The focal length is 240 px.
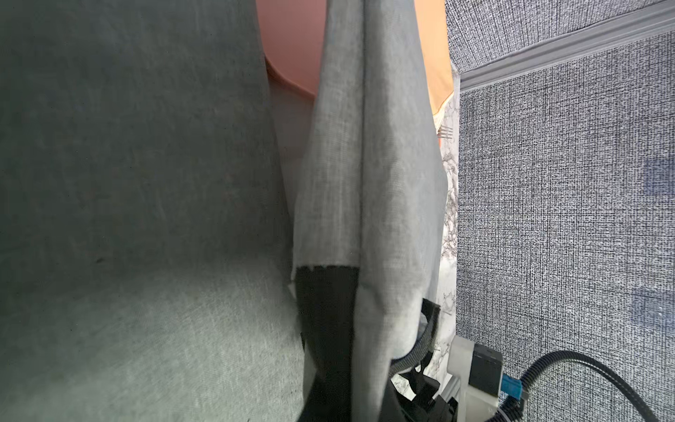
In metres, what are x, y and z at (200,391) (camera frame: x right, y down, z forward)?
(-0.071, 0.084, 0.118)

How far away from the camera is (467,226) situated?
25.81 inches

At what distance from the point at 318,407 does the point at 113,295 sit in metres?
0.09

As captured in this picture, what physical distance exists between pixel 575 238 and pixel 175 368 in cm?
71.7

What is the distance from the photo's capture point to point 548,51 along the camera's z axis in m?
0.53

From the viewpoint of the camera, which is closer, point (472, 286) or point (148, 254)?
point (148, 254)

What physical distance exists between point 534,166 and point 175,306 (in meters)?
0.72

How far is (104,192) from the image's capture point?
8.9 centimetres

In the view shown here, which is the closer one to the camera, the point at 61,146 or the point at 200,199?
the point at 61,146

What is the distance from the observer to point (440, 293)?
510 mm

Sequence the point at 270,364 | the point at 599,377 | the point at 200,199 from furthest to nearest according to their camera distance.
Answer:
the point at 599,377, the point at 270,364, the point at 200,199

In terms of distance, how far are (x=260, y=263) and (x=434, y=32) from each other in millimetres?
438

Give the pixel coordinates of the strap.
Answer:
[326,321]

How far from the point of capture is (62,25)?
0.265 ft

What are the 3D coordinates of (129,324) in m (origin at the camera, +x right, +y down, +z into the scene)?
(-0.086, 0.042, 0.096)

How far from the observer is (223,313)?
0.13m

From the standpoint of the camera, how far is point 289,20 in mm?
189

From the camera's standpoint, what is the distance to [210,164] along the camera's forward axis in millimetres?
119
